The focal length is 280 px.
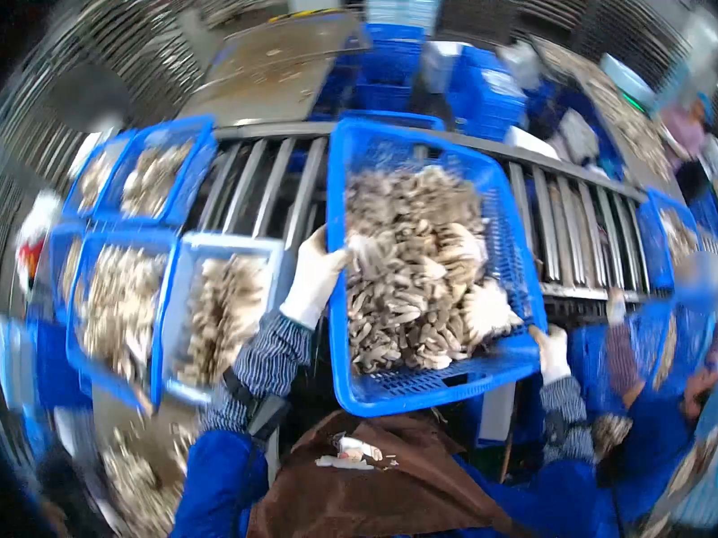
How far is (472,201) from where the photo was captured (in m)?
0.63

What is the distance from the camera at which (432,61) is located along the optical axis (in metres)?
1.73

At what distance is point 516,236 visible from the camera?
0.61 meters

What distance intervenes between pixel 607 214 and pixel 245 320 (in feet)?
4.46

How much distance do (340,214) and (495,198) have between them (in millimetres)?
518

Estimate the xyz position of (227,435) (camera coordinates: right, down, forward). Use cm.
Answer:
(-16.9, 20.6, 27.0)

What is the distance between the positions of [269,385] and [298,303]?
124 millimetres

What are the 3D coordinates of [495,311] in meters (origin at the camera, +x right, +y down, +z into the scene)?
(0.296, 0.094, 0.540)

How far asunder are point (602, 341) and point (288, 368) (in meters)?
1.05

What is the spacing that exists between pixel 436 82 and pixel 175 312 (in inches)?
96.56

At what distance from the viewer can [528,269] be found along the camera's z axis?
1.837ft

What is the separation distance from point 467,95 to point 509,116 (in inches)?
14.68

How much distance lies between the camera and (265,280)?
581 mm

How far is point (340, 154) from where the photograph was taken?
0.50 m

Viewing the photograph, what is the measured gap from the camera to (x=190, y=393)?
1.674 feet

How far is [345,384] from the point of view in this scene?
374 millimetres

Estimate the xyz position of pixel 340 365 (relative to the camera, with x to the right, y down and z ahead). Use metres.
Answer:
(-0.028, 0.140, 0.380)

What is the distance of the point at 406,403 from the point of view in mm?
385
